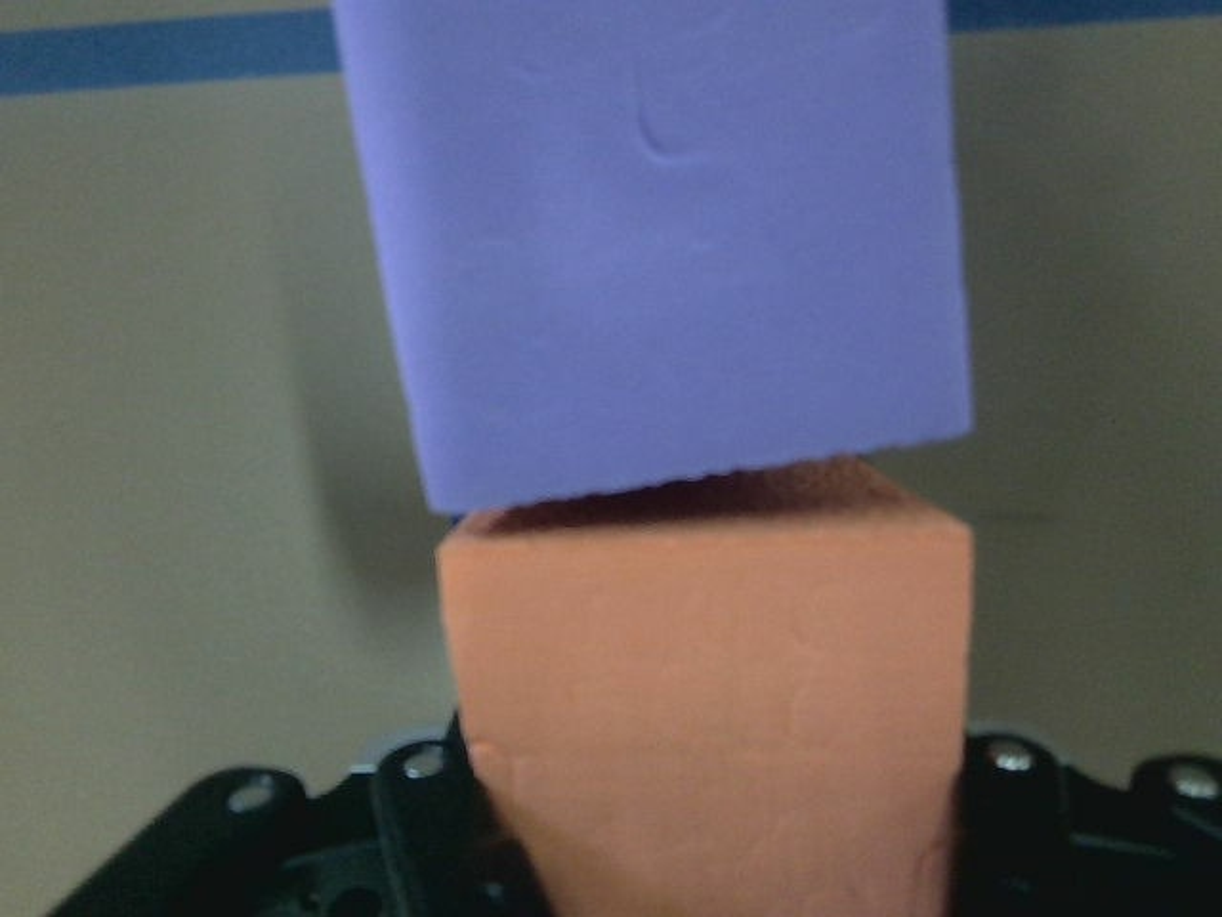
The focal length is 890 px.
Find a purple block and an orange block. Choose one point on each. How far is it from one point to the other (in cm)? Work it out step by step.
Purple block: pixel (669, 218), depth: about 8.9 cm
Orange block: pixel (711, 673), depth: about 9.7 cm
Difference across the image: about 4.7 cm
Depth difference = 9.7 - 8.9 = 0.8 cm
Straight-line distance = sqrt(difference across the image^2 + depth difference^2) = sqrt(4.7^2 + 0.8^2) = 4.8 cm
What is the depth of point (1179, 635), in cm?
16.3
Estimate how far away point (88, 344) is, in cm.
15.8
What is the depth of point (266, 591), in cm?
16.5
